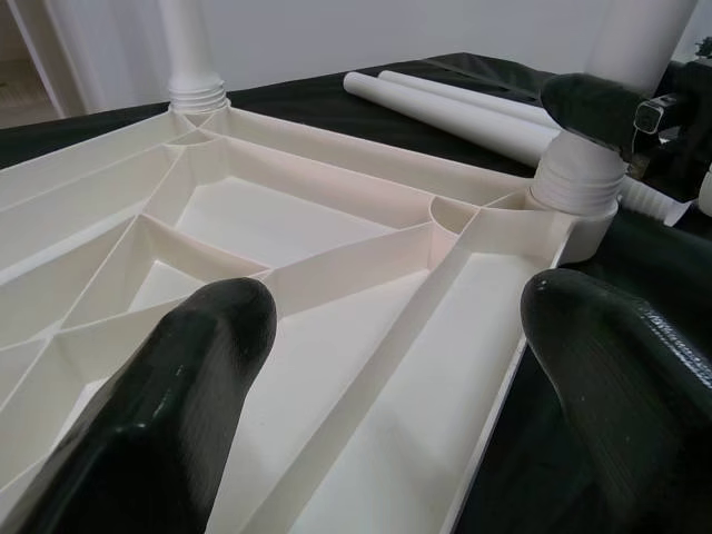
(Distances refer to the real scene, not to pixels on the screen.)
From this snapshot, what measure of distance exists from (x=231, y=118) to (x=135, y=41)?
295 mm

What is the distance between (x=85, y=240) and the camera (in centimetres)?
27.2

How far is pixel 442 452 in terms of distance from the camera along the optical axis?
0.172 meters

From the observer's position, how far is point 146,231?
275 mm

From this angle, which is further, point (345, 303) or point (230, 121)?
point (230, 121)

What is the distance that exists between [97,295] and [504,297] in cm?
20.7

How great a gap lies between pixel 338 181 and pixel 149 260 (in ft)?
0.430

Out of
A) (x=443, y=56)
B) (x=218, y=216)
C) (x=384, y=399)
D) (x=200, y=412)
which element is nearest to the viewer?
(x=200, y=412)

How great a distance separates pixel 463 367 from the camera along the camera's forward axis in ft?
0.665

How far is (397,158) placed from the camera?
0.314 metres

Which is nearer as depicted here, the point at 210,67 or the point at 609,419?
the point at 609,419

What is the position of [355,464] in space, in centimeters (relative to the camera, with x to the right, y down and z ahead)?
(-0.2, 7.5, 17.1)

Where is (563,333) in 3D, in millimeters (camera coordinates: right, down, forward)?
(39, 13, 86)

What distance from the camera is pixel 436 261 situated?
0.258m

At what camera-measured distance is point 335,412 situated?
0.178m

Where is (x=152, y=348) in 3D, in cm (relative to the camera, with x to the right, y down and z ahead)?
(-3.1, 1.2, 6.6)

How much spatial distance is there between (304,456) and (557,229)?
7.41 inches

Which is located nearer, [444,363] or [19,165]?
[444,363]

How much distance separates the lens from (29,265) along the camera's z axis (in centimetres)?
25.5

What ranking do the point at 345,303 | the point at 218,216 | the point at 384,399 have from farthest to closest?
the point at 218,216, the point at 345,303, the point at 384,399

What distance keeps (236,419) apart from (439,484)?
0.106 meters

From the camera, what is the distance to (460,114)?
1.316 ft
